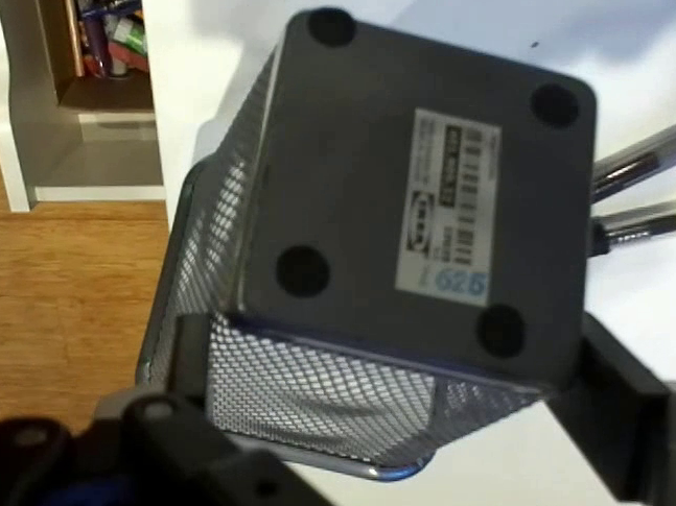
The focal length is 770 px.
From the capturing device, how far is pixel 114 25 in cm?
60.7

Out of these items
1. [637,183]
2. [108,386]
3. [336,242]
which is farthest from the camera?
[108,386]

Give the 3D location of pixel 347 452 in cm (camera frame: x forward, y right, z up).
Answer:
(21.8, 0.2, -5.7)

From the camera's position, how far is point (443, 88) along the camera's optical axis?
0.157 m

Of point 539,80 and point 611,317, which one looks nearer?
point 539,80

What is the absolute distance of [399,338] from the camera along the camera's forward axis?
0.445 feet

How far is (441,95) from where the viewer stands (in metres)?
0.156

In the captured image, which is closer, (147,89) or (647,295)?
(647,295)

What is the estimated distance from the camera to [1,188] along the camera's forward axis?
112.0cm

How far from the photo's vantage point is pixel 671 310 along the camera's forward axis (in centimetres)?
31.5

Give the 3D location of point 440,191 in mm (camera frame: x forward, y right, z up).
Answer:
(148, 19, 12)

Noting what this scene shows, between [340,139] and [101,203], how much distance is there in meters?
1.046

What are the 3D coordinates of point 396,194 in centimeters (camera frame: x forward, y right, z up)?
(14.6, 1.0, 1.1)

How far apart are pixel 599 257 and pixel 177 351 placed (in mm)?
209

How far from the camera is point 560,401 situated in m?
0.156

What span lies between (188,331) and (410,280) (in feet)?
0.144

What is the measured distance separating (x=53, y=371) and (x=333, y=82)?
1.257 meters

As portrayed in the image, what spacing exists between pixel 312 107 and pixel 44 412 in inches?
52.31

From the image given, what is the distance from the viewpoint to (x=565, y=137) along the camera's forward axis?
15.9 centimetres

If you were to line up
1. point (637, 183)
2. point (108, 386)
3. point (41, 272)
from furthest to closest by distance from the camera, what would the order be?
point (108, 386) → point (41, 272) → point (637, 183)

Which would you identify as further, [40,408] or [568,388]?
[40,408]

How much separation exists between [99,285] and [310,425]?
107.3 centimetres

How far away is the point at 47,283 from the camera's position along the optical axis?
1.197m
